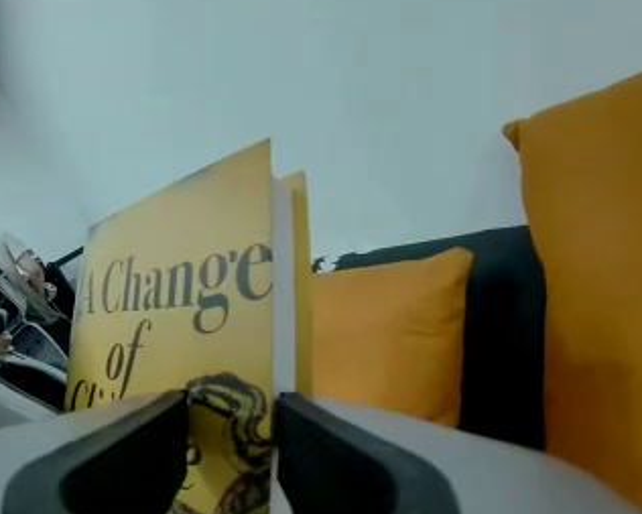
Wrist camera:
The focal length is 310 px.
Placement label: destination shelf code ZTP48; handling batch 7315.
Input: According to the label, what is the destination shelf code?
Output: ZTP48
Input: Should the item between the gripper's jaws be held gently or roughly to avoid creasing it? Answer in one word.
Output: Gently
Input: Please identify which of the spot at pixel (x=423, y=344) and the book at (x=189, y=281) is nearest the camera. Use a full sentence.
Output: Between the spot at pixel (x=423, y=344) and the book at (x=189, y=281), the one closer to the camera is the book at (x=189, y=281).
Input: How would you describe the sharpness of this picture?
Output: The picture is somewhat soft and slightly blurry.
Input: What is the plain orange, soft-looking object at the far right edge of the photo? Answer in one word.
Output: Cushion
